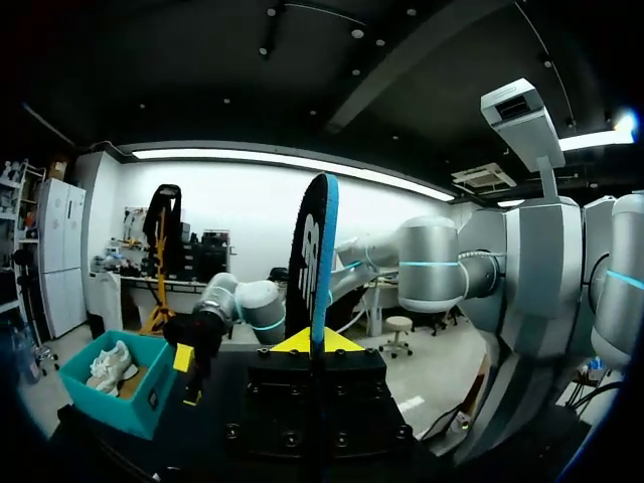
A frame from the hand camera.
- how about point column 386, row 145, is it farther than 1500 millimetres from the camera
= Yes.
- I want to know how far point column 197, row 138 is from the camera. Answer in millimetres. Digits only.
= 2363
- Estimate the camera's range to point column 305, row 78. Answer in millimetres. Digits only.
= 2035
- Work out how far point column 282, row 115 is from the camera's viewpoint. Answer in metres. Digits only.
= 2.819
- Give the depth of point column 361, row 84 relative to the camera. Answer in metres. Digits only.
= 1.721
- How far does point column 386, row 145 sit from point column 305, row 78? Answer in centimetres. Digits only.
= 197.4
